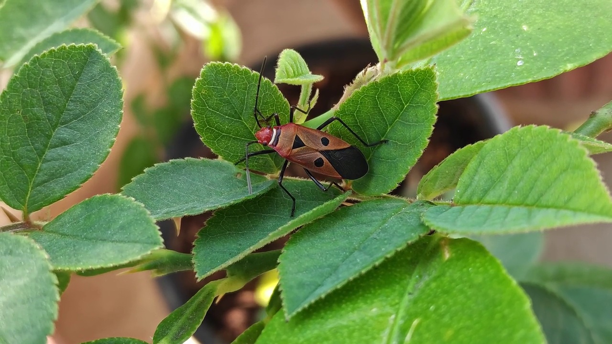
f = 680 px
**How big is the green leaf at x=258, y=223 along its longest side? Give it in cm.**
about 2.2 cm

